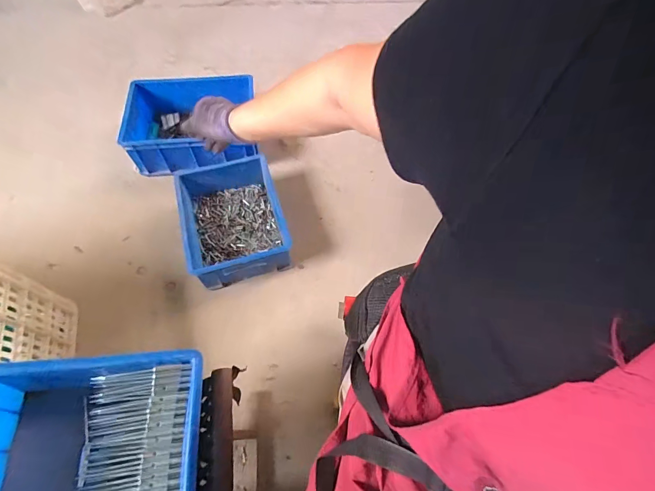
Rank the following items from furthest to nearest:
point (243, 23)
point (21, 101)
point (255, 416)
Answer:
point (243, 23) → point (21, 101) → point (255, 416)

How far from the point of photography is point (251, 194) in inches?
43.23

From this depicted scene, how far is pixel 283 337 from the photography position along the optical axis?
92.3 cm

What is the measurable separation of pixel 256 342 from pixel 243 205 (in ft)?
1.40

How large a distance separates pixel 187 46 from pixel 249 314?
1.27 metres

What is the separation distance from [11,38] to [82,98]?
39.3 cm

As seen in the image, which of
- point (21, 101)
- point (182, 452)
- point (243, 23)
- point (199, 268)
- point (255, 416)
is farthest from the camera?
point (243, 23)

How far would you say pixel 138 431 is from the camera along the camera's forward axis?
488 millimetres

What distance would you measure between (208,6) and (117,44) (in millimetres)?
452

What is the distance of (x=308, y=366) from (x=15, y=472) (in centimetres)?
56.1

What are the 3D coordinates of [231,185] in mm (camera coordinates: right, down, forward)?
(-307, -193, 1094)

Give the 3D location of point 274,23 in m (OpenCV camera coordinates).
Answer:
(-0.247, -1.032, 1.586)

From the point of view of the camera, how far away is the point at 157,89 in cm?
118.1

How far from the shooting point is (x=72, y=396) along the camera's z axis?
1.790 ft

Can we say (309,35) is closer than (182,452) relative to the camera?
No

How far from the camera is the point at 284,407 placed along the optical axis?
2.710 ft

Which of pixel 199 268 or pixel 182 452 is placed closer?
pixel 182 452

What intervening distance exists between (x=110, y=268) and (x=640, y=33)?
114.6 cm

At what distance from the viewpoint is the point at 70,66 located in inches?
56.17

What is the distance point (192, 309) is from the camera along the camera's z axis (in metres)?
0.94

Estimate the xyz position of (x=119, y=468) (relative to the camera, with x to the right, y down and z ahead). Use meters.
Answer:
(-0.289, 0.310, 0.474)

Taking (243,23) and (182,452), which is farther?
(243,23)

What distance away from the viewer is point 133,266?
99.9 cm
